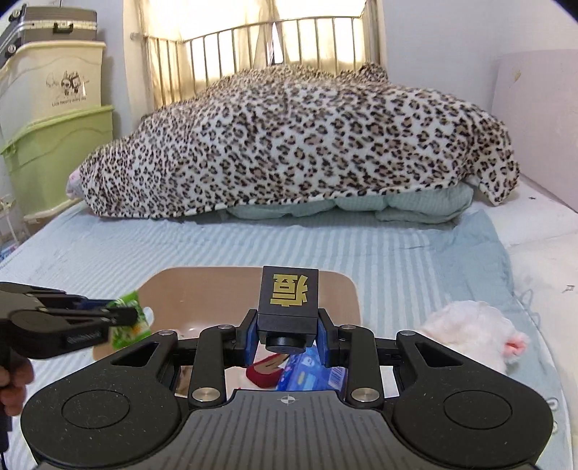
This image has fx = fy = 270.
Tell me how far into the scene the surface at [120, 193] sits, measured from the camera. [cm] 77.7 centimeters
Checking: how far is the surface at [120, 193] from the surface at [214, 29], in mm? 1607 millimeters
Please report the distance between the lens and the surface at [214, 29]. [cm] 143.6 centimeters
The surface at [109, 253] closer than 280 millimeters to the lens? No
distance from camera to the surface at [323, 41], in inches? 55.4 inches
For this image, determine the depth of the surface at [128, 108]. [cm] 124.1 centimeters
